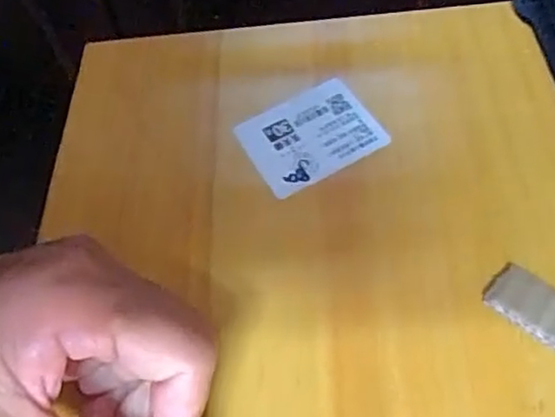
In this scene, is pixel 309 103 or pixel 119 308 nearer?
pixel 119 308

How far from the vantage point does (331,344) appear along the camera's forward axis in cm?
24.4

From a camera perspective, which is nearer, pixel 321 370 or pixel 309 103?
pixel 321 370

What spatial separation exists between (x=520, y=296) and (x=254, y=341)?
100mm

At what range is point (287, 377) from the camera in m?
0.239

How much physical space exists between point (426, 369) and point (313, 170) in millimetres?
98

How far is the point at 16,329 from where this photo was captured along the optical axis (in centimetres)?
18.5

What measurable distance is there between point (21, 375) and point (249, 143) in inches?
5.79

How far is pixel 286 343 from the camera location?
247 millimetres

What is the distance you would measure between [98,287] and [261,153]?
0.126m

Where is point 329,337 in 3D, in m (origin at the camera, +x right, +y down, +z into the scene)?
(0.020, 0.047, 0.246)

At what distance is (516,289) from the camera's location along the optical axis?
24.1 cm

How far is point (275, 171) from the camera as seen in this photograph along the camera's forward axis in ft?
0.953

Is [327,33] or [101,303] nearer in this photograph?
[101,303]

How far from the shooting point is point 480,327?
0.787 feet

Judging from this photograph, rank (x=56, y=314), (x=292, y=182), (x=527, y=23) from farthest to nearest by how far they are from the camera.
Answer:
1. (x=527, y=23)
2. (x=292, y=182)
3. (x=56, y=314)

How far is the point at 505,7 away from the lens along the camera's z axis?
328 mm

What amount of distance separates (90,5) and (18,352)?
35.4 cm

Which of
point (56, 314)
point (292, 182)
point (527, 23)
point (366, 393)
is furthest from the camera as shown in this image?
point (527, 23)

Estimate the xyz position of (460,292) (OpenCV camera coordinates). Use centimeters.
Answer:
(7.0, 3.1, 25.0)

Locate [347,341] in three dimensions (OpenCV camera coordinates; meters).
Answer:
(0.026, 0.048, 0.244)

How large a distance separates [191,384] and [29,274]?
0.180 ft

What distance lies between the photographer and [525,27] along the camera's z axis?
318 millimetres
